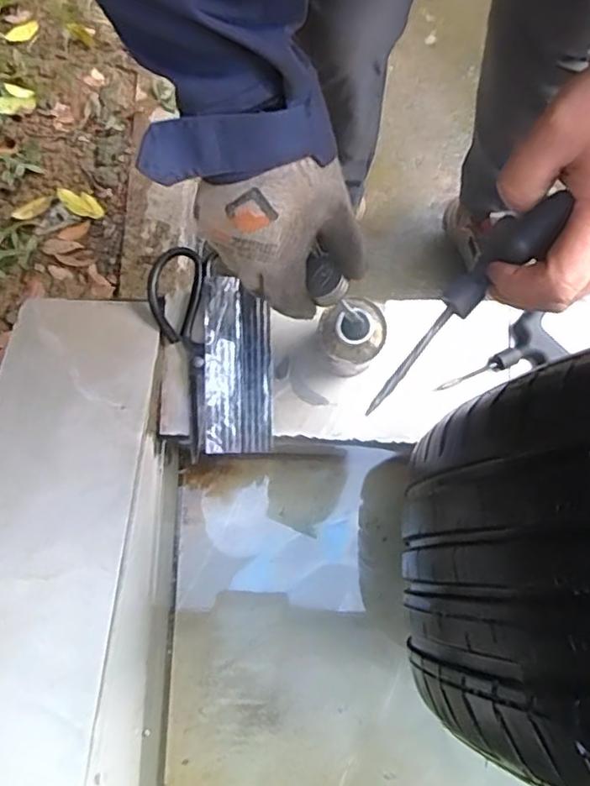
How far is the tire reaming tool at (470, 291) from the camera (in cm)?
35.4
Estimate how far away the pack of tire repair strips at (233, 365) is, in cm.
64.2
